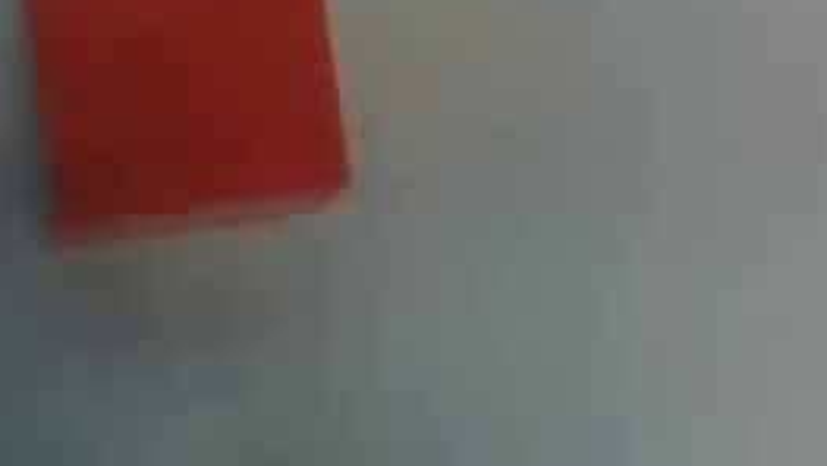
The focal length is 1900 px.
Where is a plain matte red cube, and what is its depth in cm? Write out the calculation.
Position in the image: (180, 61)
Endpoints: (37, 89), (330, 51)
Apparent span = sqrt((330 - 37)^2 + (89 - 51)^2) = 295 px
True span ≈ 4.1 cm
Depth = focal length * true span / apparent span = 1900 * 4.1 / 295 = 26.4 cm
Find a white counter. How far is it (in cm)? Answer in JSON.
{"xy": [756, 401], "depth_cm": 30.2}
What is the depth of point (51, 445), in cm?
29.5
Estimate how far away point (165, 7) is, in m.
0.263
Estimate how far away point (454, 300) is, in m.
0.300
